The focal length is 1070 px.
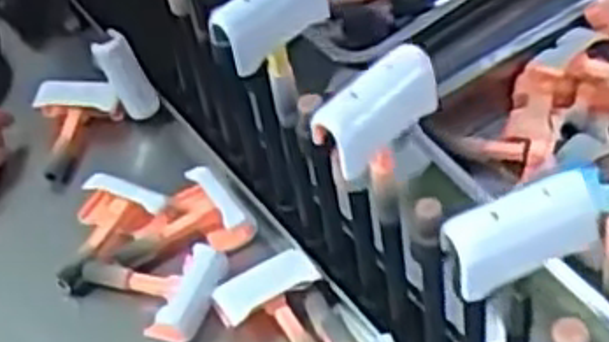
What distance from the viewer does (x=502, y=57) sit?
931 millimetres

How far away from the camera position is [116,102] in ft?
3.22

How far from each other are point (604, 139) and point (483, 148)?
11.0 cm

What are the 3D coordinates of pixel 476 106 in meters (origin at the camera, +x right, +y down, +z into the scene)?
(0.154, -0.058, 0.951)

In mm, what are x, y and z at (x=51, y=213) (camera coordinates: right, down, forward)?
(-216, 36, 921)

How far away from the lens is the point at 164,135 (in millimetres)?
985

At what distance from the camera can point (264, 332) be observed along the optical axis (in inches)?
31.53

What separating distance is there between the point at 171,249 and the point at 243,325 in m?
0.10

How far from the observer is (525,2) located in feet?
3.48

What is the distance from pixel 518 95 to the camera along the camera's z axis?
0.91m

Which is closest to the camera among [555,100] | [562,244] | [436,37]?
[562,244]

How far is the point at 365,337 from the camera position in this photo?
2.475ft

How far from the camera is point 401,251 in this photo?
77.6 centimetres

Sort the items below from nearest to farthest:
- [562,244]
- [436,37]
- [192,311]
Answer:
[562,244], [192,311], [436,37]

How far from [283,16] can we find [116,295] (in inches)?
11.98

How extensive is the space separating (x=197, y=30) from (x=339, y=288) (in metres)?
0.22

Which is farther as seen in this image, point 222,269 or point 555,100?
point 555,100

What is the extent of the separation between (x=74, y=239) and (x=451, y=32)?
1.356 ft

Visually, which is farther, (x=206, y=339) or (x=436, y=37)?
(x=436, y=37)

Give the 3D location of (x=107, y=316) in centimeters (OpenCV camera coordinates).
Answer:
(-15.4, 11.4, 84.6)

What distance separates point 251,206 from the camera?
873 mm

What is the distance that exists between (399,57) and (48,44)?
0.60 m
